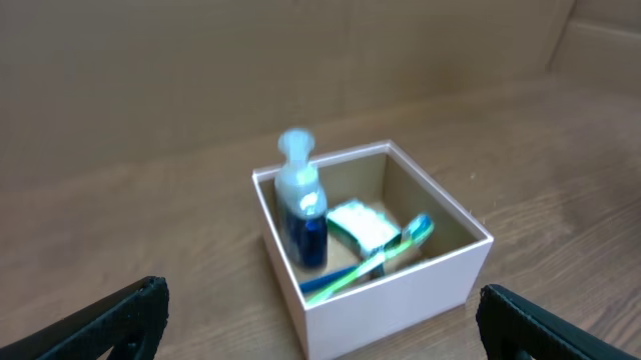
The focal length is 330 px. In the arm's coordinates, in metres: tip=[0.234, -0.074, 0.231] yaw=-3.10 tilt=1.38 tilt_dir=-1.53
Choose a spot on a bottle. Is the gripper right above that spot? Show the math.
Bottle: pixel (301, 199)
Going straight down, the gripper lands: below the picture
Gap right in the picture ~ -0.021 m
Gap up in the picture ~ 0.200 m
Picture right, in the arm's axes = (cos(yaw), sin(yaw)) = (cos(-3.10), sin(-3.10)) = (-0.999, -0.042)
Picture up, in the arm's axes = (-sin(yaw), cos(yaw)) = (0.042, -0.999)
Move = gap right * picture right + gap up * picture up = -0.021 * (-0.999, -0.042) + 0.200 * (0.042, -0.999) = (0.029, -0.199) m
New position = tip + move = (0.234, -0.074) + (0.029, -0.199) = (0.263, -0.273) m
Distance to move = sqrt(0.029**2 + (-0.199)**2) = 0.201 m
Lined up (within 0.02 m)? 0.201 >= 0.02, so no
